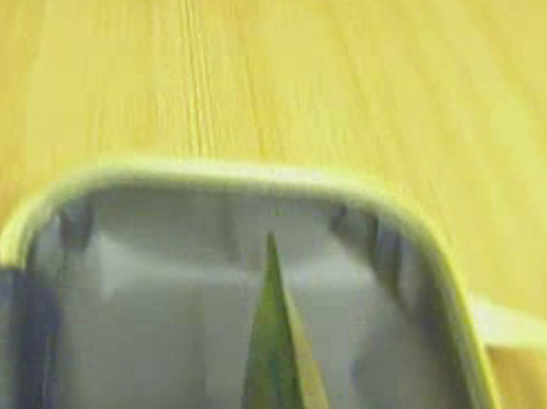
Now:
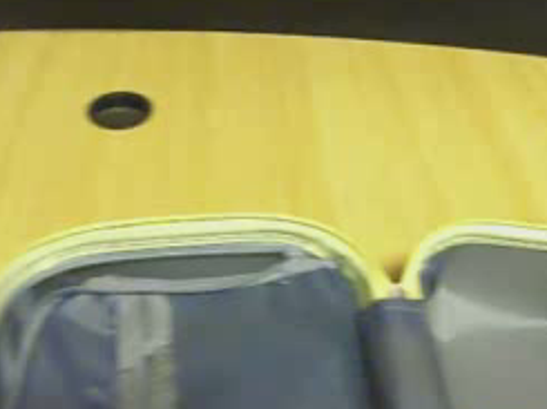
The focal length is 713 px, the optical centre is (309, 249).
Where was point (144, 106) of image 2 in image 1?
out of view
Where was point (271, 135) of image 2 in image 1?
out of view
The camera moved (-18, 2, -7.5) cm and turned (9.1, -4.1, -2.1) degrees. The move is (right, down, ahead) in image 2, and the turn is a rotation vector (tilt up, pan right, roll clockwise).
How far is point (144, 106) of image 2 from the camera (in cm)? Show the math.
Same point in image 1: out of view, so can't triangulate
Depth ≈ 62.1 cm
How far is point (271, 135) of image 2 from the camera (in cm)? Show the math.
Same point in image 1: out of view, so can't triangulate
Depth ≈ 61.4 cm
